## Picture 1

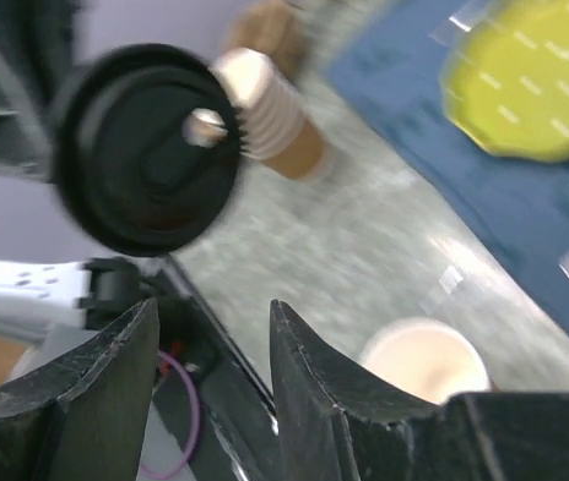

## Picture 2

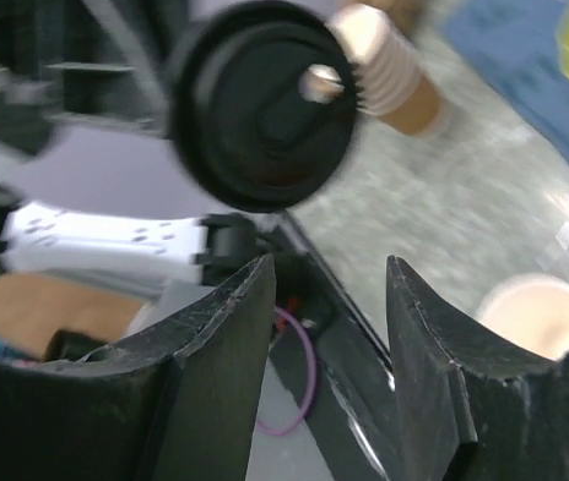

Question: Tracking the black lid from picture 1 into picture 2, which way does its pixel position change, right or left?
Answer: right

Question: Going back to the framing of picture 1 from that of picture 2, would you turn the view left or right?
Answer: right

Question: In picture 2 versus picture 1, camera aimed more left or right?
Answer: left

